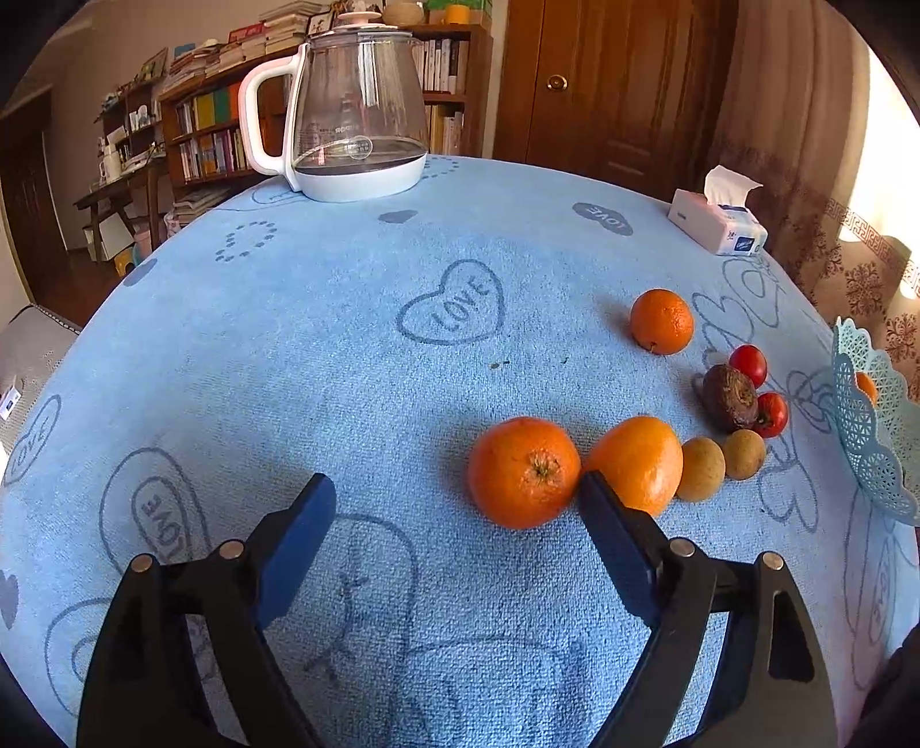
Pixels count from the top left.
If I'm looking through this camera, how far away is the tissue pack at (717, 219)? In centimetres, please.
Roughly 29 cm.
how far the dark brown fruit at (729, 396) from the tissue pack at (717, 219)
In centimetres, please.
I get 29 cm.
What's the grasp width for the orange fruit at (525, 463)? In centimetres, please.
Maybe 4 cm.
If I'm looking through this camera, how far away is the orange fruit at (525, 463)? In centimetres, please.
It's 11 cm away.
